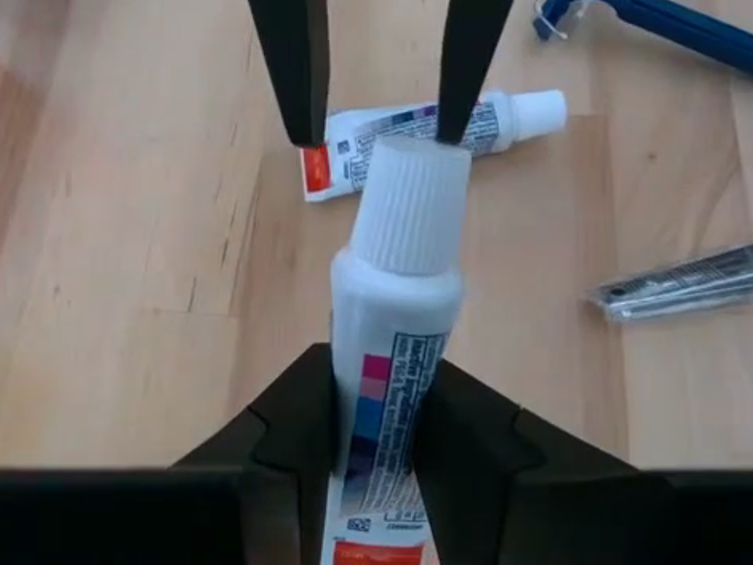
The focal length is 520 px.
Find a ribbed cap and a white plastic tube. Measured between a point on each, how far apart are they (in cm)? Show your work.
Ribbed cap: at (408, 223), depth ≈ 7.7 cm
White plastic tube: at (398, 285), depth ≈ 7.9 cm
Difference across the image ≈ 0.9 cm
Depth difference = 7.9 - 7.7 = 0.2 cm
Total distance = √(difference across the image² + depth difference²) = √(0.9² + 0.2²) = 0.9 cm
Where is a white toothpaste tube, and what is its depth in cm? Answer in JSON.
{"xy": [526, 116], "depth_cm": 18.9}
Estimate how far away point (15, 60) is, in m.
0.26
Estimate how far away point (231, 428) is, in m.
0.07
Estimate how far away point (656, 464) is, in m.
0.17
